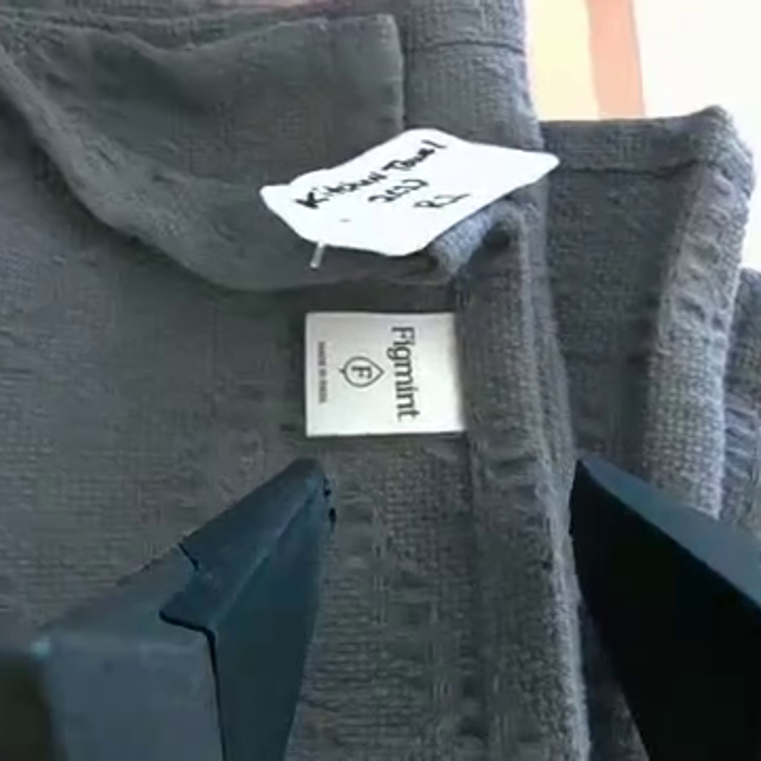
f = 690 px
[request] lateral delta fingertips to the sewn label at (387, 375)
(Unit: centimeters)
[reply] 1.4 cm left
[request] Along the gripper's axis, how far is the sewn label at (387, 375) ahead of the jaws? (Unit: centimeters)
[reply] 4.8 cm
